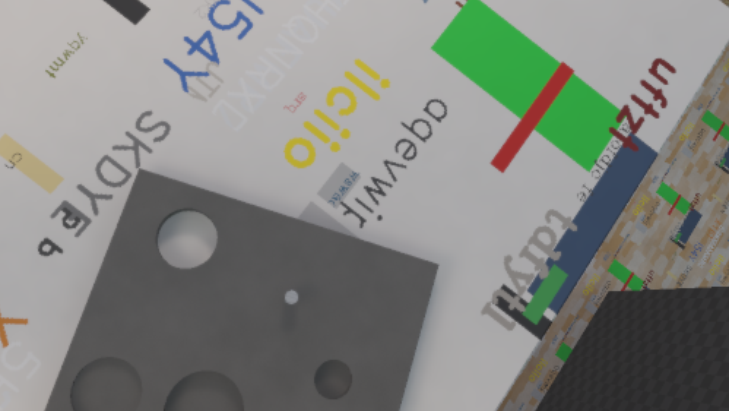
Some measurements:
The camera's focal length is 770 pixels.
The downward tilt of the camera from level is 78 deg.
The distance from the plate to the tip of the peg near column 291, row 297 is 1.4 cm.
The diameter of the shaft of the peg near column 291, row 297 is 0.8 cm.
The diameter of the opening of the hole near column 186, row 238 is 3.9 cm.
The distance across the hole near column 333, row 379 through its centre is 2.5 cm.
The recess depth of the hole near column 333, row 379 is 0.9 cm.
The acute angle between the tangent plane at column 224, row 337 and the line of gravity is 90 deg.
